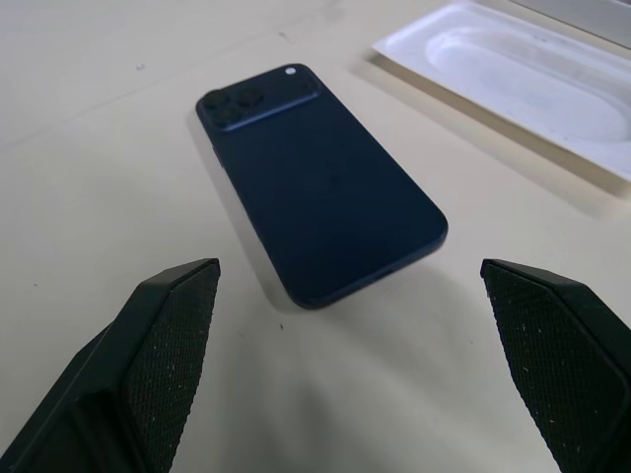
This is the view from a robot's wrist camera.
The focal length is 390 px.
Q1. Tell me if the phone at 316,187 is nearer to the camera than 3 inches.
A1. no

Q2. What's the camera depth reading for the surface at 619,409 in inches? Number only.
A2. 2.2

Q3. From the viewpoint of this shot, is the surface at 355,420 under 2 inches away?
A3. no

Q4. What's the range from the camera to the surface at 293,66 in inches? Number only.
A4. 9.1

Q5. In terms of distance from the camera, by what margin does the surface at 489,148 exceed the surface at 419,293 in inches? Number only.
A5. 1.6

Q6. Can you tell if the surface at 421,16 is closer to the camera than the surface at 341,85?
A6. no

